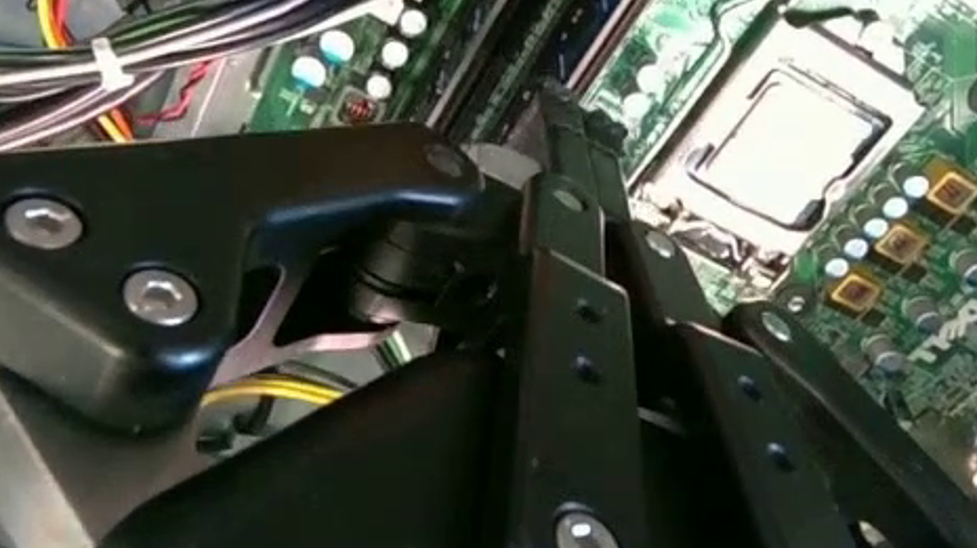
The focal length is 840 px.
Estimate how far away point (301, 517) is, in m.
0.06
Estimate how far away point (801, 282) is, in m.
0.23
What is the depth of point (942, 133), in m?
0.20
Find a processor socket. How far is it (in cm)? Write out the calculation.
Pixel: (803, 112)
Opposite edges: (706, 222), (858, 46)
Span in pixels = √((858 − 706)² + (222 − 46)²) = 233 px
True span ≈ 5.6 cm
Distance = focal length × true span ÷ span in pixels = 840 × 5.6 ÷ 233 = 20.2 cm
